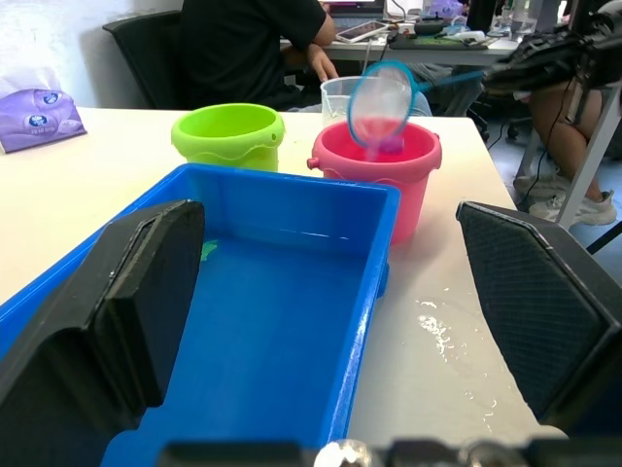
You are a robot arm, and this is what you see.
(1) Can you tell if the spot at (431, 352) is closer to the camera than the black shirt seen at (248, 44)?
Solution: yes
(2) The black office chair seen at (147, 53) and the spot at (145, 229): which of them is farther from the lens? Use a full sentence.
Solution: As for the black office chair seen at (147, 53) and the spot at (145, 229), the farther away is the black office chair seen at (147, 53).
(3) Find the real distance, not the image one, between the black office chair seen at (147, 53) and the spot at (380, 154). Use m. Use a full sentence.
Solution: The distance of the black office chair seen at (147, 53) from the spot at (380, 154) is about 0.908 m.
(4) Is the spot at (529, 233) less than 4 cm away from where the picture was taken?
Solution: no
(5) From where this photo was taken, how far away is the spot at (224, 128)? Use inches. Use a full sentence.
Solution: In camera coordinates, the spot at (224, 128) has a depth of 17.0 in.
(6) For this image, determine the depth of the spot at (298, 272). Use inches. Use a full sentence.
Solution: The spot at (298, 272) is at a depth of 12.5 in.
